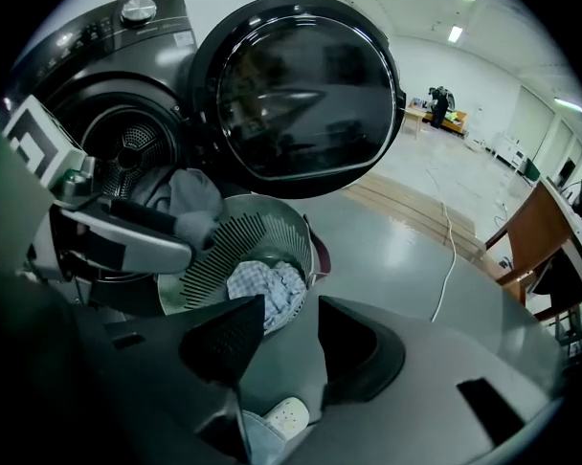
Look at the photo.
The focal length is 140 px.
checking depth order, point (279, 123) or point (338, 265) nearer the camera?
Point (279, 123).
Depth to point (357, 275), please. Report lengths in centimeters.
48.6 centimeters.
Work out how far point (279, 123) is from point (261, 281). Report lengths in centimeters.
42.8 centimeters.
